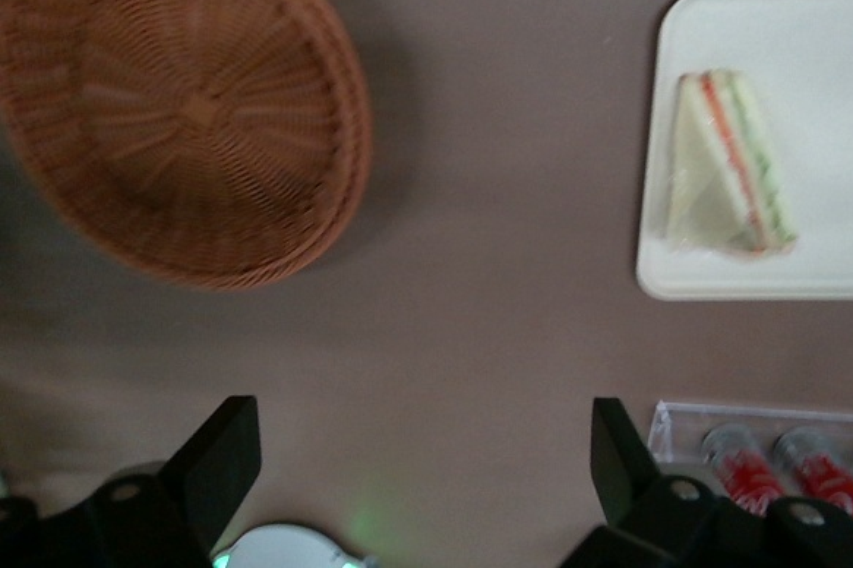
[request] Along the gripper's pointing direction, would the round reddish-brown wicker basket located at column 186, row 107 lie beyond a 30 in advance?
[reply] Nope
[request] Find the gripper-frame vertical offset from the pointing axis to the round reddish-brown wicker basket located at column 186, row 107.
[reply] 97 mm up
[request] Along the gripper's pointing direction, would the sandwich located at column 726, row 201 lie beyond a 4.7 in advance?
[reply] Yep
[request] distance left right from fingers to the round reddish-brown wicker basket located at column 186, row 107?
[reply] 221 mm left
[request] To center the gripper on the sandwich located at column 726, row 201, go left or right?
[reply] Right
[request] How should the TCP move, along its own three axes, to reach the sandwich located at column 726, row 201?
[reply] 198 mm right / 27 mm up / 253 mm forward
